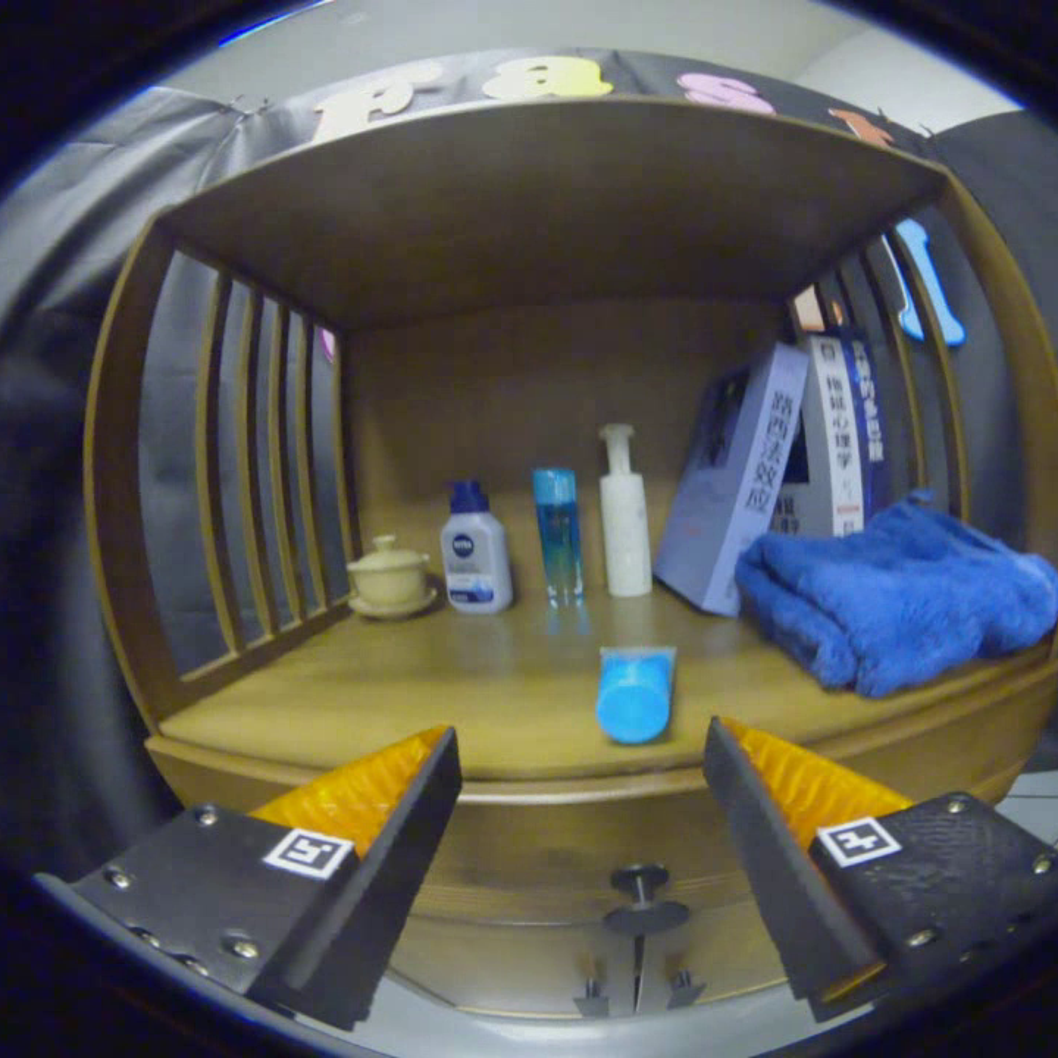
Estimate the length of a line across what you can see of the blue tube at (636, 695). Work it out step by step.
Physical span: about 3.0 cm
Edge pixels: (597, 694), (672, 696)
Span in pixels = sqrt((672 - 597)^2 + (696 - 694)^2) = 75 px
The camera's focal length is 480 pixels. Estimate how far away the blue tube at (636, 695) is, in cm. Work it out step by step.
Depth = focal length * physical span / span in pixels = 480 * 3.0 / 75 = 19.2 cm
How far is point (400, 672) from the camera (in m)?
0.293
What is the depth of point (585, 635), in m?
0.354
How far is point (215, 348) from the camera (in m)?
0.248
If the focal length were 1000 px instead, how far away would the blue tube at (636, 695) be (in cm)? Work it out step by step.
Depth = focal length * physical span / span in pixels = 1000 * 3.0 / 75 = 40.0 cm
